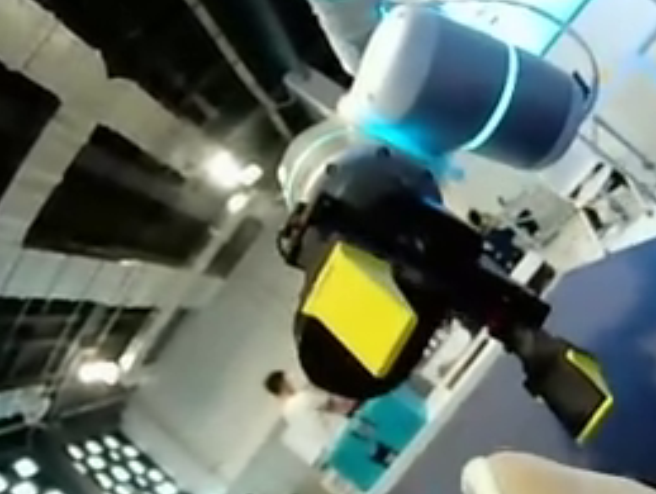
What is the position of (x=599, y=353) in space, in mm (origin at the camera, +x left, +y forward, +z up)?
(-252, 449, -95)

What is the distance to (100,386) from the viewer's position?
24.254 feet

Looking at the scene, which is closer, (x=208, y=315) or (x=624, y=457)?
(x=624, y=457)

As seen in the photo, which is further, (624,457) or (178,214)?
(178,214)

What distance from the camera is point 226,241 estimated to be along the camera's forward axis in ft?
23.88

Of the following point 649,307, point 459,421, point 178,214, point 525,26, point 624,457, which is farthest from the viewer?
point 178,214

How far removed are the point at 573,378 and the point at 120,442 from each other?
8112mm

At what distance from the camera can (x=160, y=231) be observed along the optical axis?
6.83 m

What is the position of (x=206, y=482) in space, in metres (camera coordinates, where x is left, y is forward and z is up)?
(1.826, 6.935, -3.218)

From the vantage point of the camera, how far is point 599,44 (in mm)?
2875

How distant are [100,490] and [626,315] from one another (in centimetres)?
797.4

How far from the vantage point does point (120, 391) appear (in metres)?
7.41

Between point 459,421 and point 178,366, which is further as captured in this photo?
point 178,366

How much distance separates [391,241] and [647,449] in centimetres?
19.0

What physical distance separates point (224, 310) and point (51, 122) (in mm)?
3566

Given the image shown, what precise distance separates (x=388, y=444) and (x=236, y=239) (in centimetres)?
606.5

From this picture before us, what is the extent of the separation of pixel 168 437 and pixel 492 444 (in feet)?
24.49

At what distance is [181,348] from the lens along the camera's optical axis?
23.904ft

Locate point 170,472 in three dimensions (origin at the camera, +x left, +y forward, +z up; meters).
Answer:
(2.385, 7.054, -3.122)

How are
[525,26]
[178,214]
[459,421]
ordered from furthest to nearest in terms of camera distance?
[178,214], [525,26], [459,421]

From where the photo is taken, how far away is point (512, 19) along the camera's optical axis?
177.1 cm

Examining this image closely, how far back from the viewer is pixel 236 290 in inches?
283.91

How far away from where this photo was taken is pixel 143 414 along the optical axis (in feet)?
23.89
